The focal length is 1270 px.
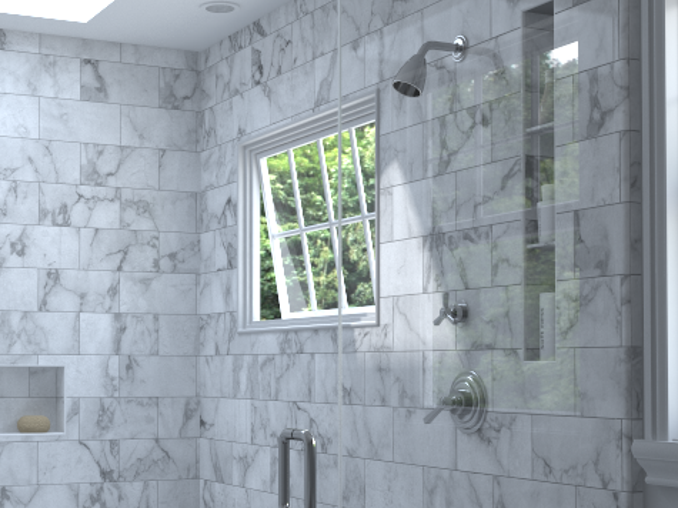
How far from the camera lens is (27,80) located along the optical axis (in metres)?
7.11

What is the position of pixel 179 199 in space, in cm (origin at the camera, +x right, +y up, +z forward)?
(-91, 31, 716)

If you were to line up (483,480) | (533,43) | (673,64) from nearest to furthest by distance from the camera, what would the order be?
1. (673,64)
2. (483,480)
3. (533,43)

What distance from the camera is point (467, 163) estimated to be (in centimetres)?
644

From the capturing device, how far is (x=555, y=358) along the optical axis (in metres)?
5.82

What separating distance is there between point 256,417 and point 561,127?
211 cm

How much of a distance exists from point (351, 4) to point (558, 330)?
235 cm

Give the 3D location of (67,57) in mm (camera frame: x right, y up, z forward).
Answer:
(-1566, 1133, 7287)

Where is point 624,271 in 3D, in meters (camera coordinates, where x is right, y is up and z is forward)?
(0.64, -0.04, 2.90)

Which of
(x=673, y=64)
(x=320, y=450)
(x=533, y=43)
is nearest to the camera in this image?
(x=673, y=64)

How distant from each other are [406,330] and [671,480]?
10.8 feet

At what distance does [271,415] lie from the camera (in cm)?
619

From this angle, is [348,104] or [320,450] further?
[348,104]

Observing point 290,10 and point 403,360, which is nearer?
point 403,360

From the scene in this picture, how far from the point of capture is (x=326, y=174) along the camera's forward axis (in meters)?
6.86

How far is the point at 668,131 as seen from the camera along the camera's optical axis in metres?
2.84

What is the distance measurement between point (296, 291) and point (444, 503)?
1653mm

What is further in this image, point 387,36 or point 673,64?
point 387,36

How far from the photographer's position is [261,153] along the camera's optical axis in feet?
23.4

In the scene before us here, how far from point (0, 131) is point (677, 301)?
16.1ft

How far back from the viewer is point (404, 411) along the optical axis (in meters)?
5.80

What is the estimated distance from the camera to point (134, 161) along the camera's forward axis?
7.14 metres

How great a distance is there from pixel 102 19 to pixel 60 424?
241 cm
